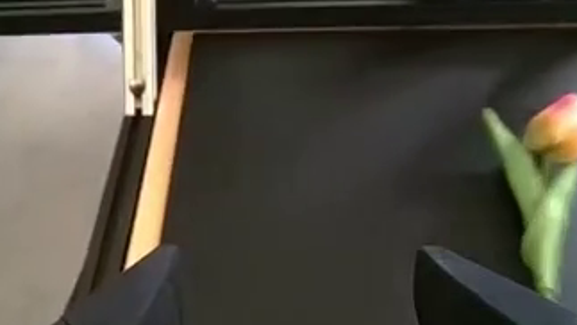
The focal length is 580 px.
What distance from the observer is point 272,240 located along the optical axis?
325 mm

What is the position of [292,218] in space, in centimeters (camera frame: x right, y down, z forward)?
(0.2, 3.3, 33.6)

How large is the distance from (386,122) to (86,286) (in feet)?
0.717

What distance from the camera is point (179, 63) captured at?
0.441 m

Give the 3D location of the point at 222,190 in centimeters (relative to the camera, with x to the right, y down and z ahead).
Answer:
(-4.0, 1.7, 35.1)

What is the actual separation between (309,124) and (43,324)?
3.553ft

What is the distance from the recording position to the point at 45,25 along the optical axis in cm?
47.4

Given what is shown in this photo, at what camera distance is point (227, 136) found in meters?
0.386

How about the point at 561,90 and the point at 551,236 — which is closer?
the point at 551,236

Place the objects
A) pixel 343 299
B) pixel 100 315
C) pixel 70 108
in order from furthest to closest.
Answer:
pixel 70 108 → pixel 343 299 → pixel 100 315

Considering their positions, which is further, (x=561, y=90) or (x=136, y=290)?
(x=561, y=90)

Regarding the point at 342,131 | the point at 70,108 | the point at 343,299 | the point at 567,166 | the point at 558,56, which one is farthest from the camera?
the point at 70,108

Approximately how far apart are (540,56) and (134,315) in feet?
1.465

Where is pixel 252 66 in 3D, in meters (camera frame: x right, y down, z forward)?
(-0.028, -0.072, 0.442)

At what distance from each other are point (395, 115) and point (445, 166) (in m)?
0.056

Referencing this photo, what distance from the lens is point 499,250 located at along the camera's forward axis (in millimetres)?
320

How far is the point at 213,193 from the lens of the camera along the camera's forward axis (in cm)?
34.9

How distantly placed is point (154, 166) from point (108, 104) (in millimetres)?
1529

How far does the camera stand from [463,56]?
45.4 cm

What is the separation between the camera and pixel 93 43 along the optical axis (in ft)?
6.758

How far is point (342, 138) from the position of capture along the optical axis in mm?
386

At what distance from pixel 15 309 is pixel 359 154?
45.84 inches

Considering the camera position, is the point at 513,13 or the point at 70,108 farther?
the point at 70,108
